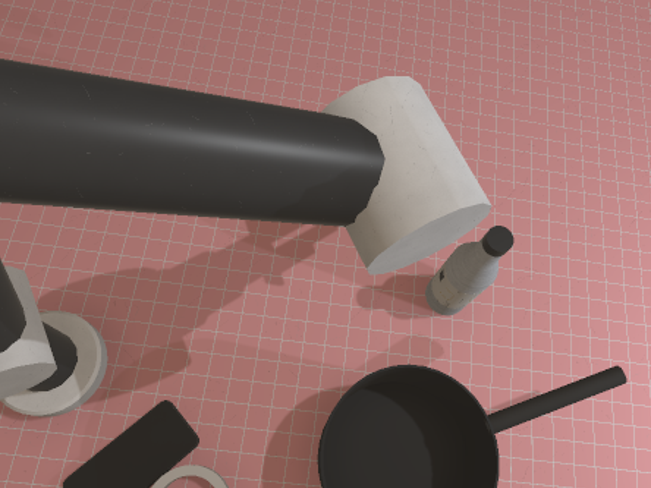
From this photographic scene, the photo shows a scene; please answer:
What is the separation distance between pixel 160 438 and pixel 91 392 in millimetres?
102

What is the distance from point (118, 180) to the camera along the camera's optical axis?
31.2cm

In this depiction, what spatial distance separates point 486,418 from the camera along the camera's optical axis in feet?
2.195

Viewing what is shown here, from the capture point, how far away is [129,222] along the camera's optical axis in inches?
33.25

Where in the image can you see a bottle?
[468,271]

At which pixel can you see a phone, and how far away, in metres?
(131, 465), 0.732 metres

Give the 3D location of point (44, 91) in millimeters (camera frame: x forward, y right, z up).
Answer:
(295, -135, 74)

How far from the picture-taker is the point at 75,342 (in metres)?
0.751

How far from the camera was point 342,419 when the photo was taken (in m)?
0.767

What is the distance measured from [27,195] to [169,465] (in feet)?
1.696

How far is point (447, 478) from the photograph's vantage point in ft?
2.460

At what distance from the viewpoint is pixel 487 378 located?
79.9cm

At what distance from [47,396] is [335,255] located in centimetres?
39.4

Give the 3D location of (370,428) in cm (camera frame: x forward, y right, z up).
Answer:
(76.5, 5.8, -23.7)

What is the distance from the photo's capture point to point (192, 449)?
743 mm

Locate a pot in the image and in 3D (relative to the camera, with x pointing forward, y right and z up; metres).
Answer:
(423, 456), at (0.757, 0.125, -0.271)
